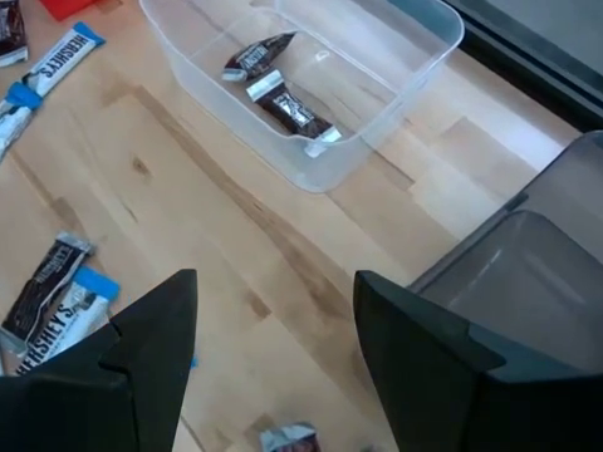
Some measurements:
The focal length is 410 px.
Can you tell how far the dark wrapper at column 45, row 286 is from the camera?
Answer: about 0.279 m
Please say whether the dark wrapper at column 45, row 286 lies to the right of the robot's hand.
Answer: no
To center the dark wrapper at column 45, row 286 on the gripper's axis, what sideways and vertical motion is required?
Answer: left 0.149 m, down 0.083 m
